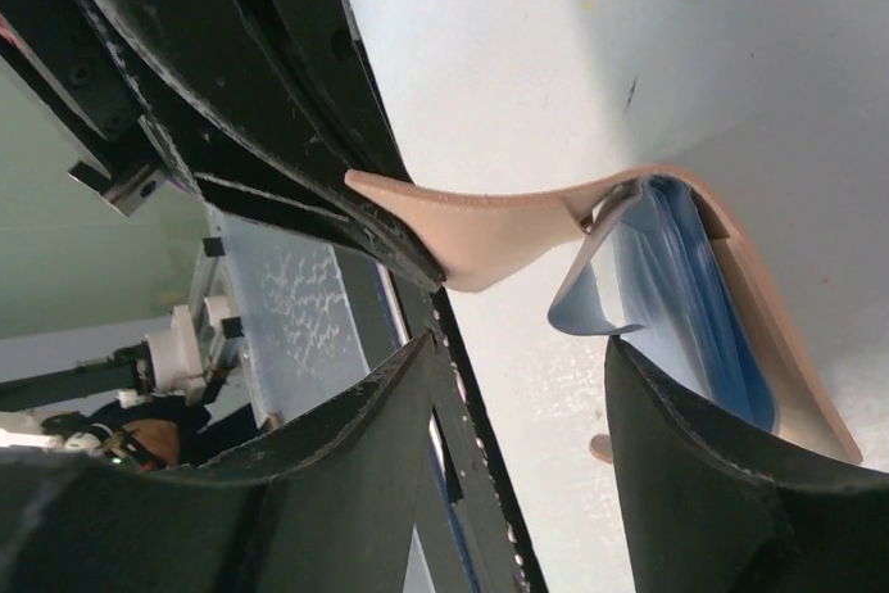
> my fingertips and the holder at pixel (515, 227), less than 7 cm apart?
Yes.
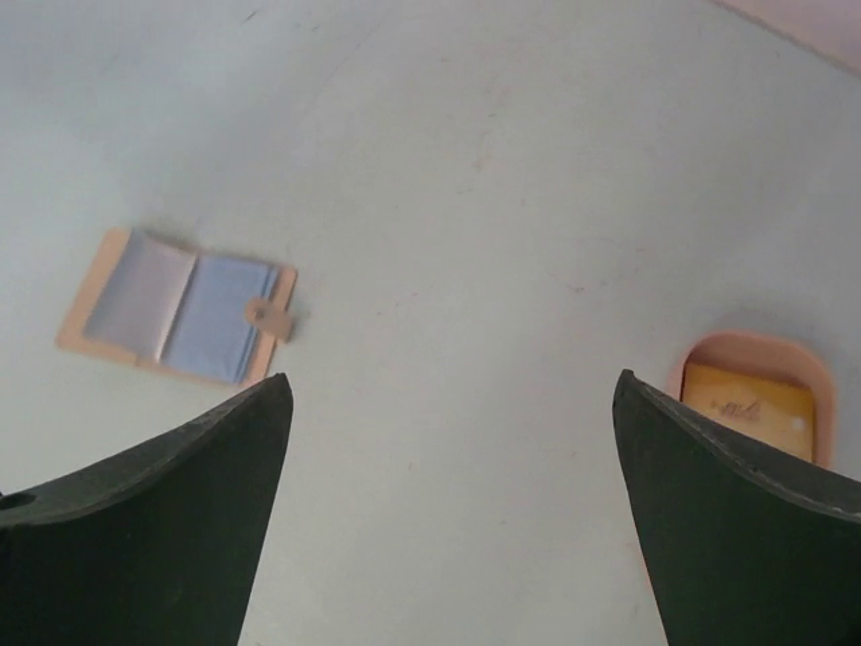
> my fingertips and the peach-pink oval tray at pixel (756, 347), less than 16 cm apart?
No.
